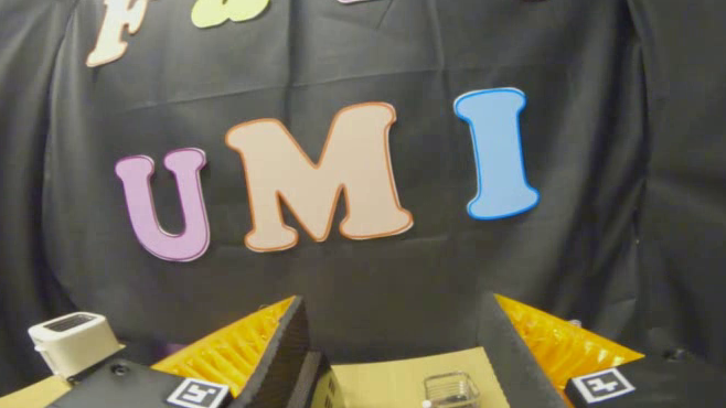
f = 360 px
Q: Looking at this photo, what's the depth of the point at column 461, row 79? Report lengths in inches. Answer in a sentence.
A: In camera coordinates, the point at column 461, row 79 has a depth of 27.9 inches.
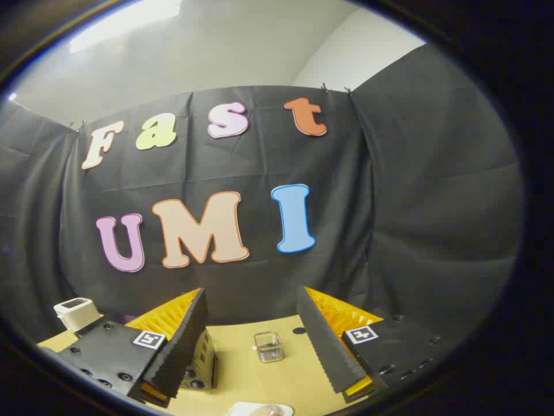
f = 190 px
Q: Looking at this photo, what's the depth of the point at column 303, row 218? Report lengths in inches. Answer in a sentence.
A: In camera coordinates, the point at column 303, row 218 has a depth of 30.6 inches.
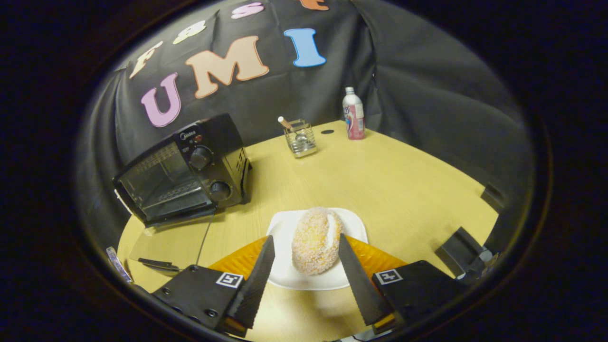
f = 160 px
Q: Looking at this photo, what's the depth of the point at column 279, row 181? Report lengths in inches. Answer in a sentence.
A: In camera coordinates, the point at column 279, row 181 has a depth of 14.3 inches.
